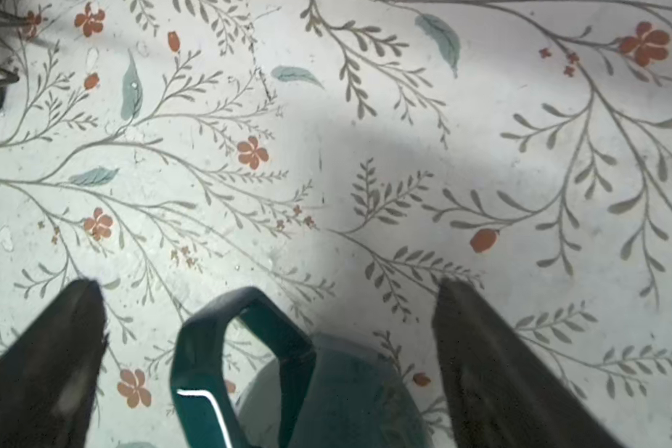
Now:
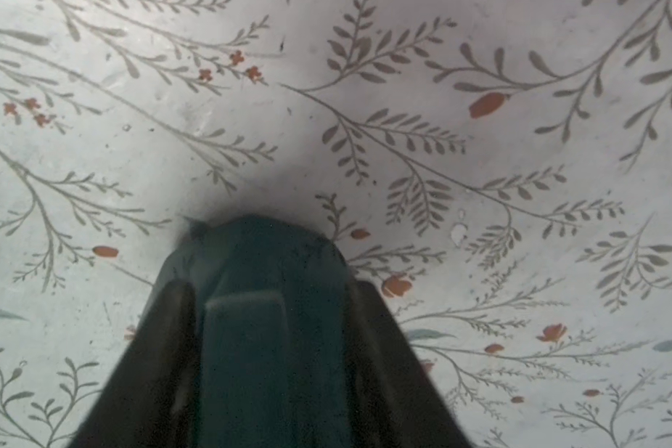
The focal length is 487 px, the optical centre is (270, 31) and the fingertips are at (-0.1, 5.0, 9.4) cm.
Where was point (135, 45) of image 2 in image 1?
[239, 205]
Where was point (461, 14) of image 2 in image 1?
[434, 167]
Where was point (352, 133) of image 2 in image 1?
[386, 269]
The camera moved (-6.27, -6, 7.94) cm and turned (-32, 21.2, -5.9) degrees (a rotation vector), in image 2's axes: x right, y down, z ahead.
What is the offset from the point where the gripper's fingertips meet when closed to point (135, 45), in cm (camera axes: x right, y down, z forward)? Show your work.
In image 1: (239, 205)
Lens distortion: small, but non-square pixels can throw off triangulation
Depth ≈ 12.9 cm
Right of the camera = (x - centre x) × depth / focal length = (135 - 270) × 12.9 / 487 = -3.6 cm
Down from the camera = (y - centre y) × depth / focal length = (45 - 31) × 12.9 / 487 = 0.4 cm
From the fingertips = (right, down, depth) - fingertips = (-3.6, 0.4, 12.9) - (-0.1, 5.0, 9.4) = (-3.5, -4.6, 3.5) cm
Between the fingers? no
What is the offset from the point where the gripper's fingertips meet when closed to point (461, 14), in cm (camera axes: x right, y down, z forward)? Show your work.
In image 1: (434, 167)
Lens distortion: small
Corrected for the turn = (434, 167) rotated by (32, -21.2, 5.9) degrees = (244, -109)
Parallax in x = 244 - 461 = -217 px
Pixels from centre = 244 - 270 = -26 px
Depth = (focal length × move right - pixels from centre × move ahead) / parallax = (487 × (-6.27) - (-26) × 7.94) / (-217) = (-3053.49 - (-206.44)) / (-217) = -2847.05 / (-217) = 13.1 cm
Right of the camera = (x - centre x) × depth / focal length = (461 - 270) × 13.1 / 487 = 5.1 cm
Down from the camera = (y - centre y) × depth / focal length = (14 - 31) × 13.1 / 487 = -0.5 cm
From the fingertips = (right, down, depth) - fingertips = (5.1, -0.5, 13.1) - (-0.1, 5.0, 9.4) = (5.2, -5.5, 3.7) cm
Between the fingers? no
